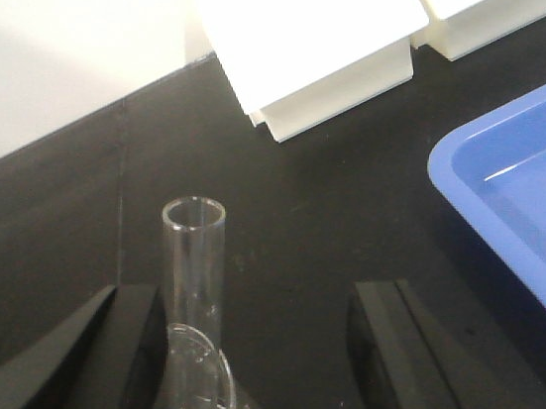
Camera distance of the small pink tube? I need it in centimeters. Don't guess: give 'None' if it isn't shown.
None

